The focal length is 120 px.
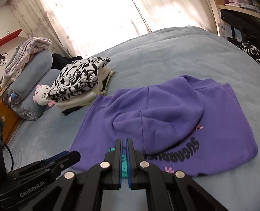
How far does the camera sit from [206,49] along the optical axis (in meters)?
0.460

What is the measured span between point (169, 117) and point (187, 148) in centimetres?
7.4

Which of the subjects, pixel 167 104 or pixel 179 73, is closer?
pixel 167 104

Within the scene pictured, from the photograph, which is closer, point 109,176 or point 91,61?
point 109,176

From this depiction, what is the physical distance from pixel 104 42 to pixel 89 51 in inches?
8.93

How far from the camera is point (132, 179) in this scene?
0.064 metres

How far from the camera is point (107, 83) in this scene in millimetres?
584

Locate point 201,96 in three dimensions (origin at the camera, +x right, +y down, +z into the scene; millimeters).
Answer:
(204, -28, 282)

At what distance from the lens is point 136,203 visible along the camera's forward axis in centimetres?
16.1

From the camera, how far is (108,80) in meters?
0.596

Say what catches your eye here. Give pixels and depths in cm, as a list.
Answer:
- blue pillows [34, 72]: 70.2 cm

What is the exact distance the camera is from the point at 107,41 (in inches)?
46.54

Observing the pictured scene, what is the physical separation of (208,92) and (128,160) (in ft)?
1.028

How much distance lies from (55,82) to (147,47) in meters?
0.620

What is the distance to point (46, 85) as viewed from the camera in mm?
724

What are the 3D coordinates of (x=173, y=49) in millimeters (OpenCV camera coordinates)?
(252, -321, 570)

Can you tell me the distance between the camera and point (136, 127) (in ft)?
0.707

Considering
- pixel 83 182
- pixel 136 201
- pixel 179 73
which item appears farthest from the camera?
pixel 179 73
